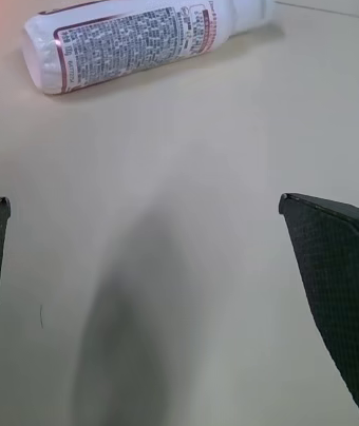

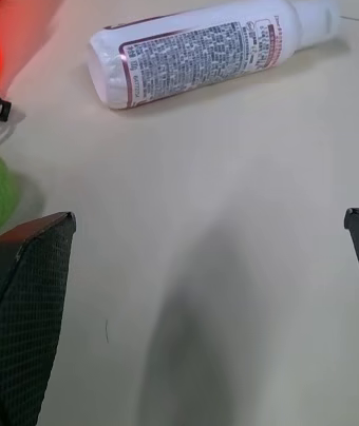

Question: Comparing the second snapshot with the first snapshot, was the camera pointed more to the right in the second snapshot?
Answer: no

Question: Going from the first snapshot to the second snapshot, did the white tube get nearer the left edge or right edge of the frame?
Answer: right edge

